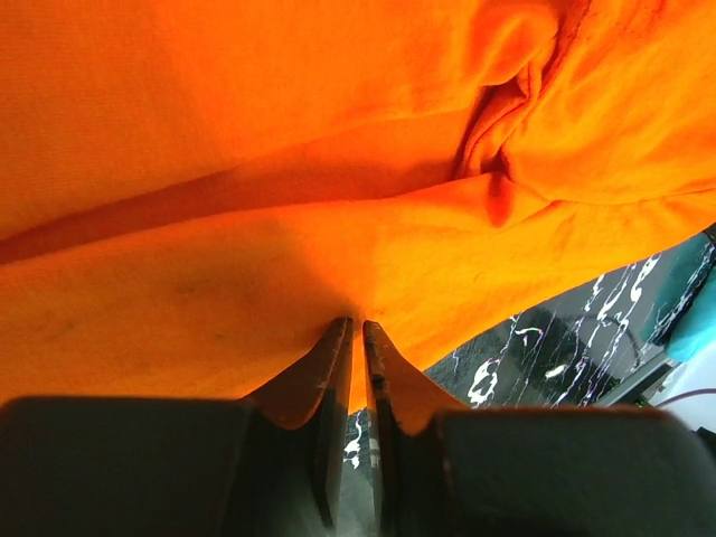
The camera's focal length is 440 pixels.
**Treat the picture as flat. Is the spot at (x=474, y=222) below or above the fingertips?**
above

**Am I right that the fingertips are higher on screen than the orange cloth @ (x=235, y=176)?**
no

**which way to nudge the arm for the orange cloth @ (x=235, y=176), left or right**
left

